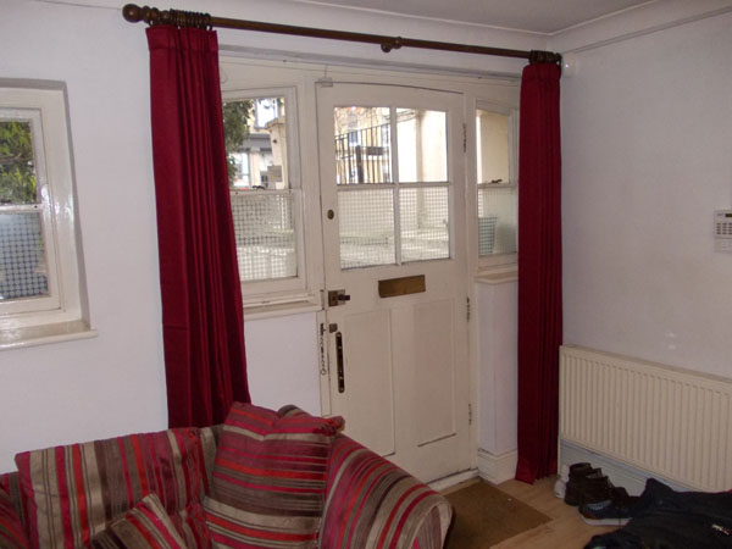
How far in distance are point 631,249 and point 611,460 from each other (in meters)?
1.09

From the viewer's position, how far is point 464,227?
10.3ft

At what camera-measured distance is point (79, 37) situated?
6.78ft

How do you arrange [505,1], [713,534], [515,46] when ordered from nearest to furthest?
[713,534] < [505,1] < [515,46]

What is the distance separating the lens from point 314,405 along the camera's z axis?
2.73 metres

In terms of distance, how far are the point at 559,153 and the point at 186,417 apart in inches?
88.4

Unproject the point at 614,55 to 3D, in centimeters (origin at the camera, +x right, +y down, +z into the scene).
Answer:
(122, -107, 289)

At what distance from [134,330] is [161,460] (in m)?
0.60

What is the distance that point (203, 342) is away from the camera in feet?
7.27

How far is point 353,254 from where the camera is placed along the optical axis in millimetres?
2828

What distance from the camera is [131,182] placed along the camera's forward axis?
7.22 feet

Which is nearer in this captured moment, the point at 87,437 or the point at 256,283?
the point at 87,437

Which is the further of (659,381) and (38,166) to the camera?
(659,381)

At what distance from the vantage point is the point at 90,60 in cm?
209

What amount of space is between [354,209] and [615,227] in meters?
1.32

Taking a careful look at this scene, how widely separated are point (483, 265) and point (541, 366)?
0.63 m

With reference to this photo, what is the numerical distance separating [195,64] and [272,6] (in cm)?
45

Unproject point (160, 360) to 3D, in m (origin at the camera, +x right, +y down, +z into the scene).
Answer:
(-0.81, 0.34, 2.32)

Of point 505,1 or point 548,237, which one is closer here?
point 505,1

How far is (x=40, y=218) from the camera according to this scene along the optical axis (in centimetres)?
216

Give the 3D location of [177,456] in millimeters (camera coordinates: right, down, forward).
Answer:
(-603, 583, 1887)

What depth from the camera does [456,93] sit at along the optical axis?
120 inches

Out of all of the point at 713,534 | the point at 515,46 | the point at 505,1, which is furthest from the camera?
the point at 515,46
